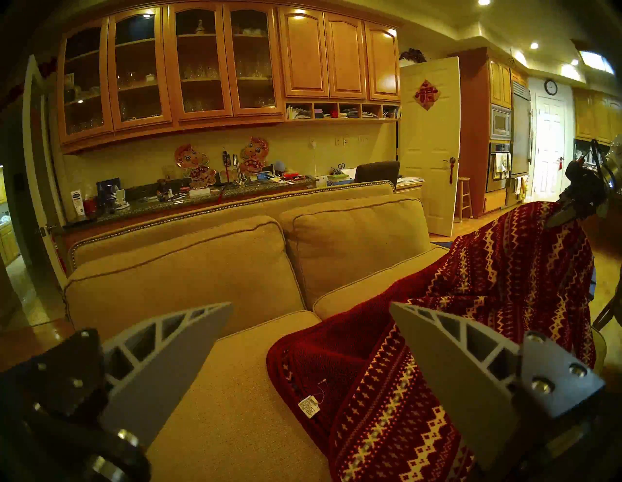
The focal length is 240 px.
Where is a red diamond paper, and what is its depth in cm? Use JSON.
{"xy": [426, 94], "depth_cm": 239.4}
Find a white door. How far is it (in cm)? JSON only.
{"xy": [434, 141], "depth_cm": 250.6}
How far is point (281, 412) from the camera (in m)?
0.372
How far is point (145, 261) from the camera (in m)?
0.584
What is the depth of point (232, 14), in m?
1.472
